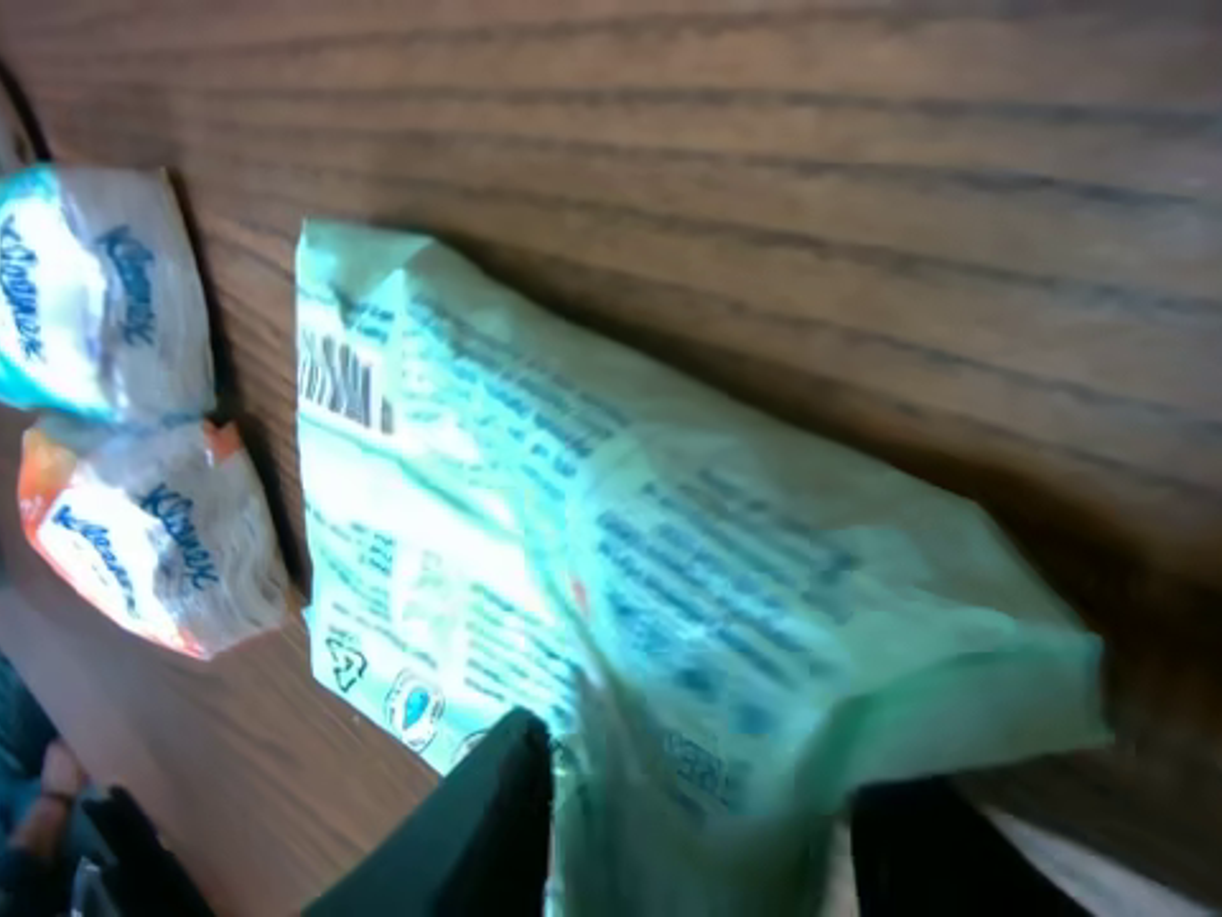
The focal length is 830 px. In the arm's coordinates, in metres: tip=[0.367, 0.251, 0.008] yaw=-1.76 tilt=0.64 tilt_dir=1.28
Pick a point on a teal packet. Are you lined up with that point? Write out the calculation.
Teal packet: pixel (617, 559)
Spot straight below the gripper: (719, 757)
Gap right in the image ~ -0.006 m
Gap up in the image ~ 0.027 m
Image right, in the arm's axes = (cos(yaw), sin(yaw)) = (cos(-1.76), sin(-1.76)) = (-0.188, -0.982)
Image up, in the arm's axes = (-sin(yaw), cos(yaw)) = (0.982, -0.188)
Move = gap right * image right + gap up * image up = -0.006 * (-0.188, -0.982) + 0.027 * (0.982, -0.188) = (0.028, 0.001) m
New position = tip + move = (0.367, 0.251) + (0.028, 0.001) = (0.395, 0.252) m
Distance to move = sqrt(0.028**2 + 0.001**2) = 0.028 m
Lined up (within 0.02 m)? 0.028 >= 0.02, so no
